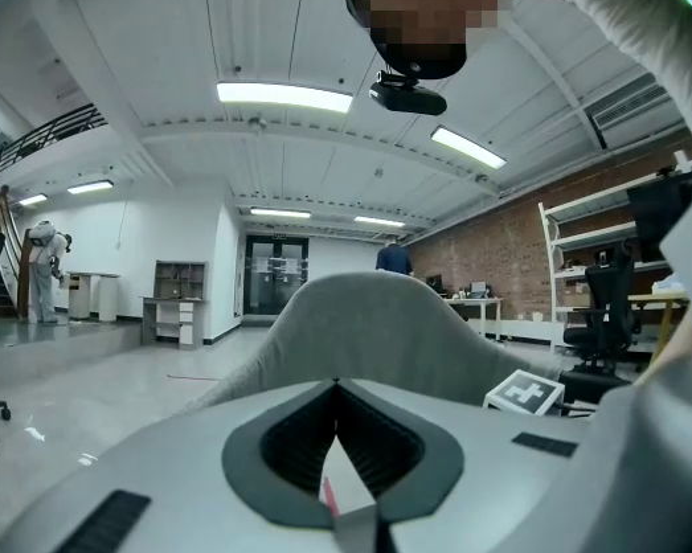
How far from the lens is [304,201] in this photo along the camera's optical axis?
415.9cm

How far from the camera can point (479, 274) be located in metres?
3.780

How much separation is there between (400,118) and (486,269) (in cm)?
322.3

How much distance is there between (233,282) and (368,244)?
3.483m

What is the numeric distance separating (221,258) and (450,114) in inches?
158.27

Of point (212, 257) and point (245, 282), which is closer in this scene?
point (212, 257)

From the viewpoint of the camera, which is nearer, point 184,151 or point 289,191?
point 184,151

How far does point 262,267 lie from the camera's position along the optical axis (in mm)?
4292

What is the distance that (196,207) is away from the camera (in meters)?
2.757

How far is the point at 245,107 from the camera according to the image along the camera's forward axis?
5.642 ft

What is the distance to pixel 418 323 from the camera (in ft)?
1.111

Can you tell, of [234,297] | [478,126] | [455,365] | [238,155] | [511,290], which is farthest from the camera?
[234,297]

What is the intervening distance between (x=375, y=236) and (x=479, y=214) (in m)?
2.490

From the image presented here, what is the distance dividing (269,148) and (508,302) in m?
4.763

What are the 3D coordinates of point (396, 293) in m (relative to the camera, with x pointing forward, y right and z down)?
(0.361, 0.093, 0.030)

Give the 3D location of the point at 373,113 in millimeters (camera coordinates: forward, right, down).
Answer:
(1979, 358, -1937)

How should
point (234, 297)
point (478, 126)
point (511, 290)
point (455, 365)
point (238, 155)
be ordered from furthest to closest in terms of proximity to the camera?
point (234, 297) → point (511, 290) → point (238, 155) → point (478, 126) → point (455, 365)

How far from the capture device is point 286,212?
3698 millimetres

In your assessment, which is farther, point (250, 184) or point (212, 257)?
point (250, 184)

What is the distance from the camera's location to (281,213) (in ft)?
12.104

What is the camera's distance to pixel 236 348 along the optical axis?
2.605 m

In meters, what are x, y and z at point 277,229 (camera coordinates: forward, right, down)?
(4.399, -1.592, -1.106)

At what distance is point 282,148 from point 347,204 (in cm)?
212.2
